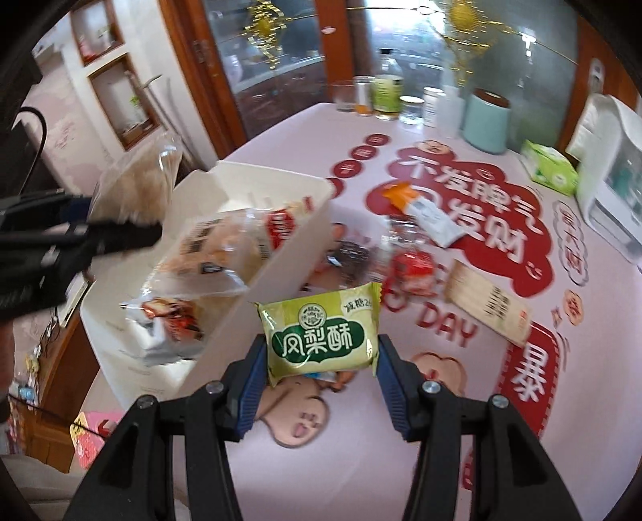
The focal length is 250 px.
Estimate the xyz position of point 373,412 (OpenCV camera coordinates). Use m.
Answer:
(0.050, 0.132, 0.207)

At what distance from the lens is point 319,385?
229 mm

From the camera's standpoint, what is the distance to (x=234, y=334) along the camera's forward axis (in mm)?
198

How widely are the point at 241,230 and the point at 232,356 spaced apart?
0.119m

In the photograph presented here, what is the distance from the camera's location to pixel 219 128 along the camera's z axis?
1.022m

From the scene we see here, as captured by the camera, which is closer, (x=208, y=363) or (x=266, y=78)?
(x=208, y=363)

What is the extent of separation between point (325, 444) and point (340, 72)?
2.720ft

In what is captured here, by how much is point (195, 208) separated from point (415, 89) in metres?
0.605

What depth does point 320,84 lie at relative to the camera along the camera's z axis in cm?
151.3

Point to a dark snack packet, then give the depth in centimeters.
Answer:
(353, 256), 28.8 centimeters

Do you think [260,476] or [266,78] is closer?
[260,476]

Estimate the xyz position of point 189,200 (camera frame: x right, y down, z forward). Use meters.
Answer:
(-0.214, -0.121, 0.341)

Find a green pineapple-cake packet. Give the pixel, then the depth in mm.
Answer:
(321, 335), 113 mm

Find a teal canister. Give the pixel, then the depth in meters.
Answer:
(486,122), 0.359 meters

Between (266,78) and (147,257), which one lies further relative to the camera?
(266,78)

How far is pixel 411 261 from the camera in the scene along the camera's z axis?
24.6 centimetres

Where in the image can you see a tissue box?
[552, 168]

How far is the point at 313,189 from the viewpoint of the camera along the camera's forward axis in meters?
0.276

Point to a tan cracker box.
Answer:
(488, 307)

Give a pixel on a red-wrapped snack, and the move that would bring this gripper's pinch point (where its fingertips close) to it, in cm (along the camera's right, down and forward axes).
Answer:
(413, 268), offset (9.4, -4.4, 11.3)

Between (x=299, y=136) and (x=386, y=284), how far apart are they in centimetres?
44.1

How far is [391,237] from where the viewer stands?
285 millimetres

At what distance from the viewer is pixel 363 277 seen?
11.21 inches
